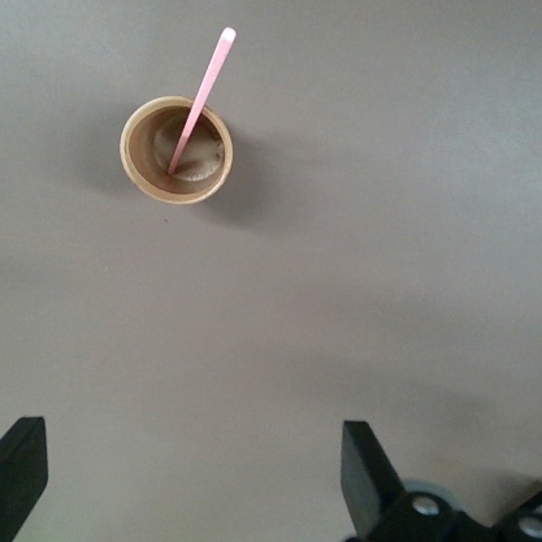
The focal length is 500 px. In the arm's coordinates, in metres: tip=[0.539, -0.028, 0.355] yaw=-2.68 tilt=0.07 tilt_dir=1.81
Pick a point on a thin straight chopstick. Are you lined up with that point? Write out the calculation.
Thin straight chopstick: pixel (200, 99)
Spot straight below the gripper: (223, 241)
Offset right in the image ≈ -0.010 m
Offset up in the image ≈ 0.126 m
Image right, in the arm's axes = (cos(yaw), sin(yaw)) = (cos(-2.68), sin(-2.68)) = (-0.895, -0.445)
Image up, in the arm's axes = (-sin(yaw), cos(yaw)) = (0.445, -0.895)
Move = offset right · image right + offset up · image up = -0.010 · (-0.895, -0.445) + 0.126 · (0.445, -0.895) = (0.065, -0.108) m
Goal = tip + move = (0.539, -0.028) + (0.065, -0.108) = (0.604, -0.136) m
Length of the move = √(0.065² + (-0.108)²) = 0.126 m
Lined up (within 0.02 m)? 0.126 ≥ 0.02, so no
